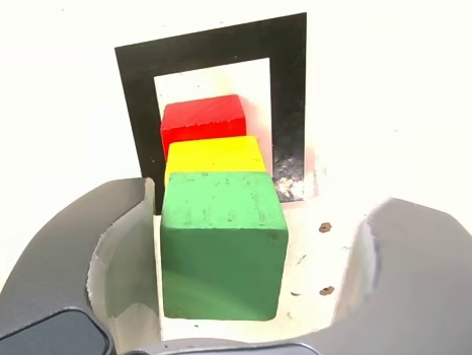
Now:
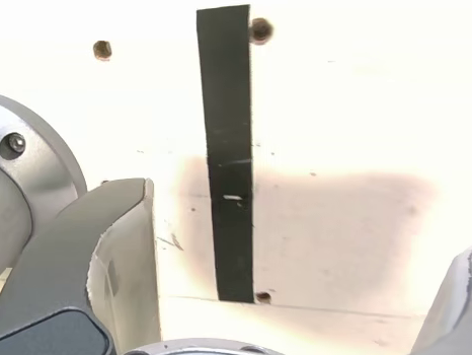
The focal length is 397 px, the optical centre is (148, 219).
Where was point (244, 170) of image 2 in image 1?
out of view
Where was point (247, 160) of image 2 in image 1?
out of view
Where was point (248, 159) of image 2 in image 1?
out of view
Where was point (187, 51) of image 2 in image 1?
out of view
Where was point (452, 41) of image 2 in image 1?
out of view
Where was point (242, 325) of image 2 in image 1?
out of view
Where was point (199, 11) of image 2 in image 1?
out of view
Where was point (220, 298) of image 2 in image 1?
out of view
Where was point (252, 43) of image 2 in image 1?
out of view
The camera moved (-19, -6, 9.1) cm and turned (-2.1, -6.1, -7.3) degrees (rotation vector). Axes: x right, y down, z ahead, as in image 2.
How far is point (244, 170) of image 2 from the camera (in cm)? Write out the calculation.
In image 1: out of view, so can't triangulate
Depth by eye ≈ 18.0 cm
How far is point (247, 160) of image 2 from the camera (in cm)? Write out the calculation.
In image 1: out of view, so can't triangulate
Depth by eye ≈ 17.7 cm
